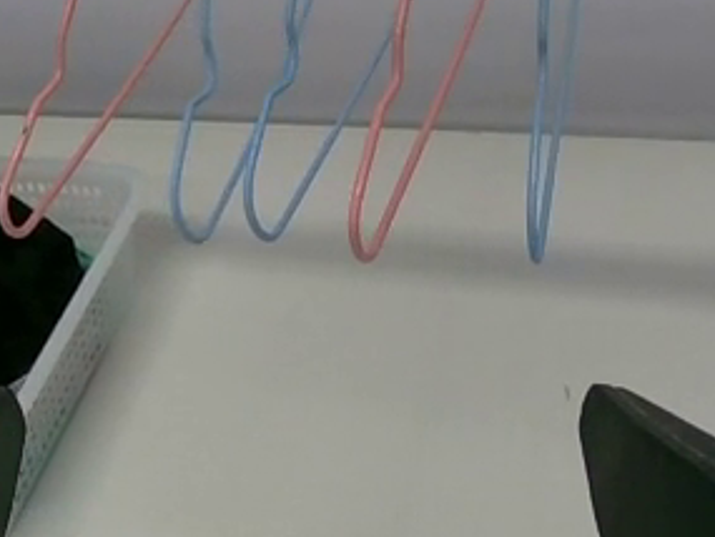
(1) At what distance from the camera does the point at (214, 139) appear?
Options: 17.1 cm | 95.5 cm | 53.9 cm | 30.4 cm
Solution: 95.5 cm
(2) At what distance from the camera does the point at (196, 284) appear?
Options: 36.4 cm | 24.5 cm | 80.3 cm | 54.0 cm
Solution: 80.3 cm
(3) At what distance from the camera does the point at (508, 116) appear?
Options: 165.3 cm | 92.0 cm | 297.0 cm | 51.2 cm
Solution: 92.0 cm
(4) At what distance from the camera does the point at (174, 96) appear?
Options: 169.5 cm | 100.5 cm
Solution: 100.5 cm
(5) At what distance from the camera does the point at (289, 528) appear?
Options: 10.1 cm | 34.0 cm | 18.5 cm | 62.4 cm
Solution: 62.4 cm
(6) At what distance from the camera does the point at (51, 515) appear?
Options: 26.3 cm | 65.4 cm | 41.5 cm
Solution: 65.4 cm
